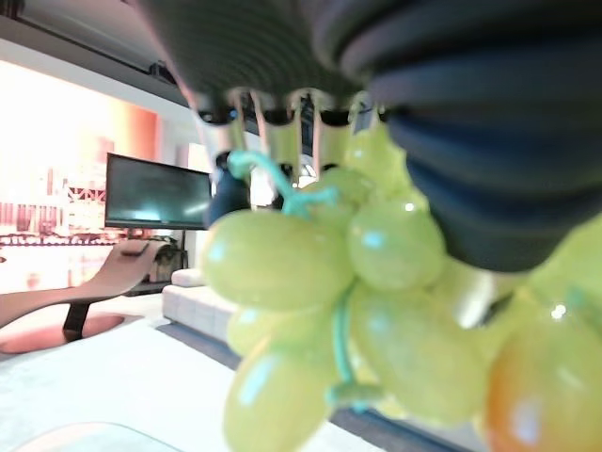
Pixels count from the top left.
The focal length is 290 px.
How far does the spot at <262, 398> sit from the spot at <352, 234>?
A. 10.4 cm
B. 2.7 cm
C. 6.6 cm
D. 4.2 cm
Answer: D.
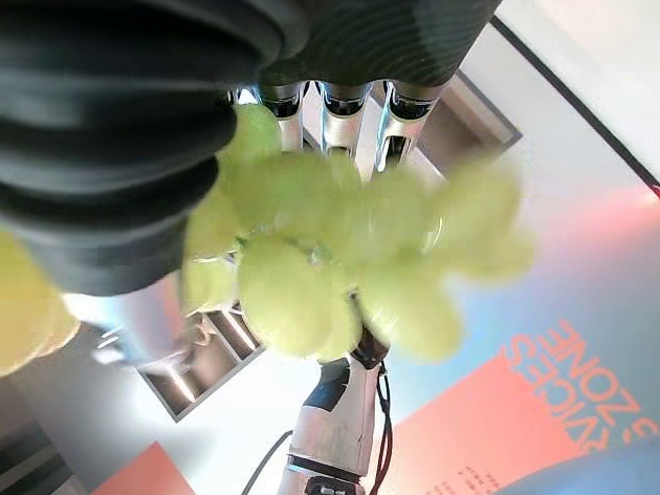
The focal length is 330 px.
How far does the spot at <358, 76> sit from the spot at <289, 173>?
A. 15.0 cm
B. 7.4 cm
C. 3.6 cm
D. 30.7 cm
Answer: C.
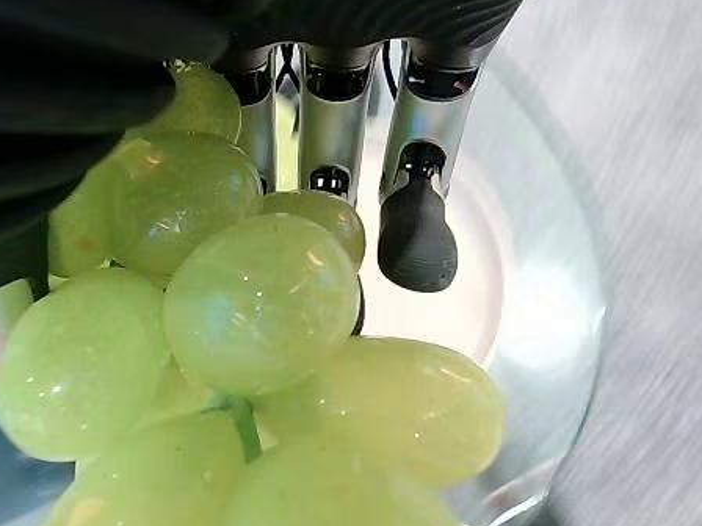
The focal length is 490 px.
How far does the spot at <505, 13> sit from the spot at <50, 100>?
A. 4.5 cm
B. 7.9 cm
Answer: B.
